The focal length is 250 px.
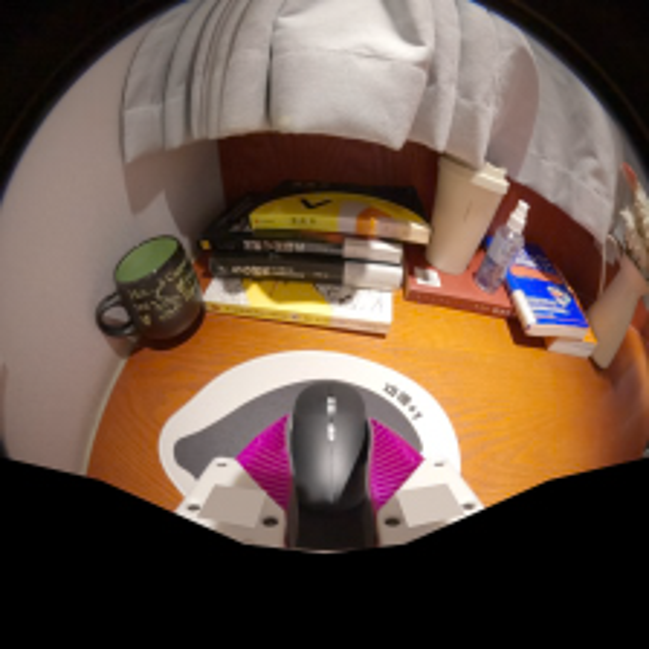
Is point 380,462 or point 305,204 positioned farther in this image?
point 305,204

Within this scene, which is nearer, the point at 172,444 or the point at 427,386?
the point at 172,444

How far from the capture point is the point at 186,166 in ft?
0.875

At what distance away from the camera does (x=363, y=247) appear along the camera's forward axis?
0.252 meters

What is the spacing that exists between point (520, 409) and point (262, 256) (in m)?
0.339

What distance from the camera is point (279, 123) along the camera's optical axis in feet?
0.413

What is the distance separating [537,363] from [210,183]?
557 mm

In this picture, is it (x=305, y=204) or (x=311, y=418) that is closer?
(x=311, y=418)

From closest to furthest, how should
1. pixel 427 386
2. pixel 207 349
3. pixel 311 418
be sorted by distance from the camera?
pixel 311 418
pixel 427 386
pixel 207 349

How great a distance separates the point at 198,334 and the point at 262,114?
0.756ft

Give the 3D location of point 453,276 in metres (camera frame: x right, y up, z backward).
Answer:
(0.174, 0.064, -0.308)

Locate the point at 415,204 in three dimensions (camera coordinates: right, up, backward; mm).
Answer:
(120, 158, -295)

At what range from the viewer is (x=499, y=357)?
0.822 feet

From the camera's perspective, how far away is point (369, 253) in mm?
254

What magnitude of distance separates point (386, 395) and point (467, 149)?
0.781 feet

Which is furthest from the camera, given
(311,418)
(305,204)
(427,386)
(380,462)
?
(305,204)

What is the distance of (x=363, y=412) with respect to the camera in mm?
139

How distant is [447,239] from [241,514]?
32.8 centimetres

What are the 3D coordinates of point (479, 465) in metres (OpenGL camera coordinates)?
(0.141, -0.129, -0.171)

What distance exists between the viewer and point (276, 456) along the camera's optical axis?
105 millimetres

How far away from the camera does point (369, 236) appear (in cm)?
26.1

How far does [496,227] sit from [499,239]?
0.152 meters

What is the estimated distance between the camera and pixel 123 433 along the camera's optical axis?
6.82 inches
